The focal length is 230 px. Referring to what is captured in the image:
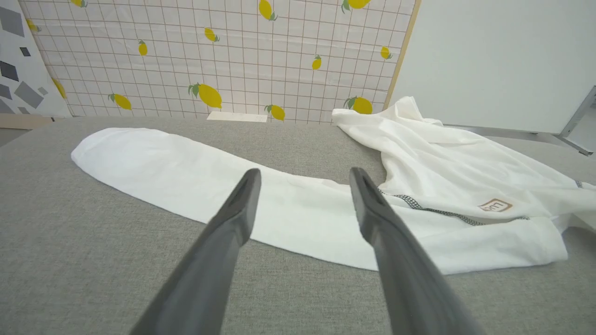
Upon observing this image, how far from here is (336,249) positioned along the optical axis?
7.79 inches

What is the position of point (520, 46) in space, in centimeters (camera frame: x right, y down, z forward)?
(97.9, -49.2, 94.1)

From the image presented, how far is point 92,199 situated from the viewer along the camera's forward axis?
22.2 centimetres

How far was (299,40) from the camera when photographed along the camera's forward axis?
2.512 ft

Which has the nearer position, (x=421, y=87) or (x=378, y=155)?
(x=378, y=155)

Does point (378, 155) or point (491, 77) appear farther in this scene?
point (491, 77)

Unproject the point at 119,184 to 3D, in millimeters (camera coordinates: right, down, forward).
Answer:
(-187, 27, 238)

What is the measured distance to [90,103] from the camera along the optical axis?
0.871 metres

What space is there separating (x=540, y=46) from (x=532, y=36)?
0.072m

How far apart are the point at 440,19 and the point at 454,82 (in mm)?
293

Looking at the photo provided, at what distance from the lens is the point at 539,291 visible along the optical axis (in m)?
0.178

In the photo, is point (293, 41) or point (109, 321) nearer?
point (109, 321)

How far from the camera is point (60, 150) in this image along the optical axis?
289mm

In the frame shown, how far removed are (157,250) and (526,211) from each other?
355 mm

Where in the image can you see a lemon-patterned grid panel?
(209, 56)

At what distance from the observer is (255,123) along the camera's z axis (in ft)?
1.309

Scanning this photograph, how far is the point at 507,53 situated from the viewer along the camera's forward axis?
957 millimetres

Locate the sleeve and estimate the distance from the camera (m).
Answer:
(186, 172), 0.261 m

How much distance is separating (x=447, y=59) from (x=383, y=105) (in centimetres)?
39.1
